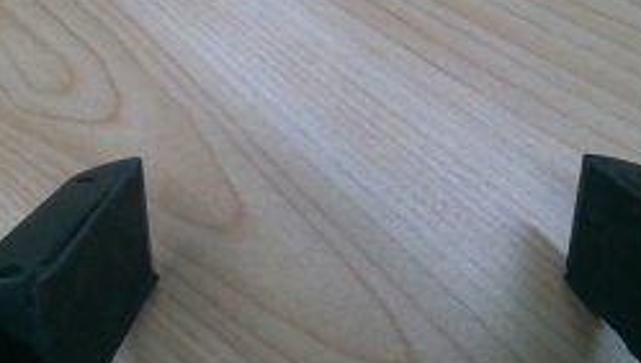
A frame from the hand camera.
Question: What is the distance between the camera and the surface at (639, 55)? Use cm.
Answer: 13 centimeters.

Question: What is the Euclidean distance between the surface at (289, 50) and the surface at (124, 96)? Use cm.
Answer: 4 centimeters.

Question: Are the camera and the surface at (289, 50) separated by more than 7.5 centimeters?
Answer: Yep.

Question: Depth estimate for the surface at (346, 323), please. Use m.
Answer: 0.10 meters.

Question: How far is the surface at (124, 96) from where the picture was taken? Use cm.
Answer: 12 centimeters.

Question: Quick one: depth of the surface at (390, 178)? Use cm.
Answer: 11 centimeters.

